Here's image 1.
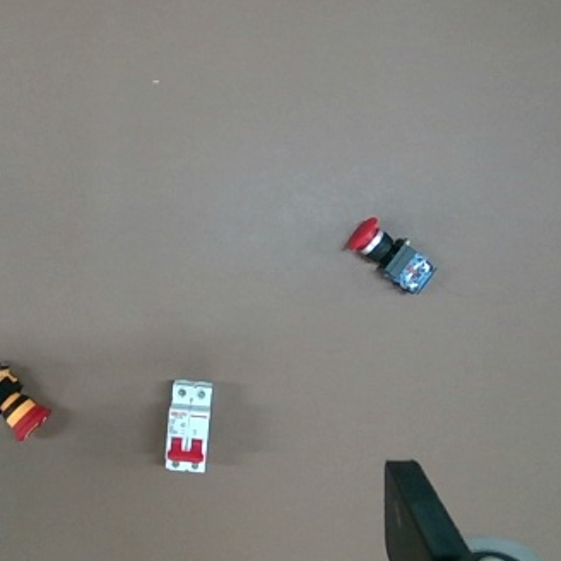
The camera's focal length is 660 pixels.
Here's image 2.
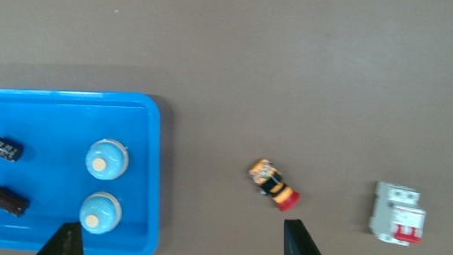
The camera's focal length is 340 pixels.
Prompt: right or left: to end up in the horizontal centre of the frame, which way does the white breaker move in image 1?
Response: right

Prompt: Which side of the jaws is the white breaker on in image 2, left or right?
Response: right

